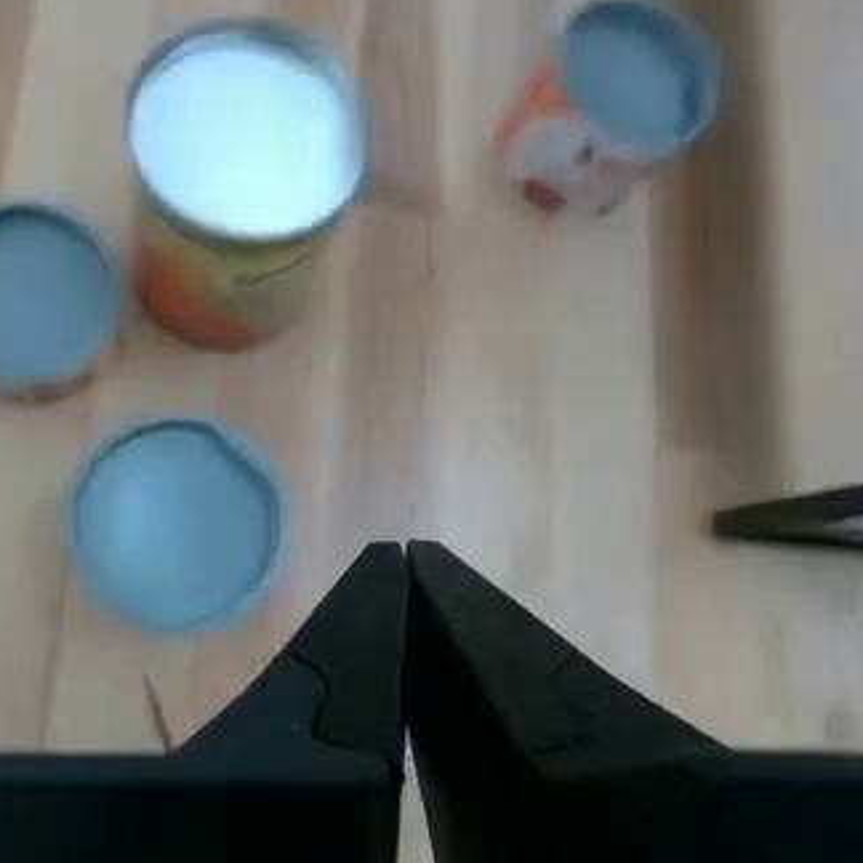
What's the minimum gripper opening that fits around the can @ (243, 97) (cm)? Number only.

5.9

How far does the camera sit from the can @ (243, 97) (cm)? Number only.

24.2

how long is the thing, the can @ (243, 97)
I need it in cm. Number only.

10.8

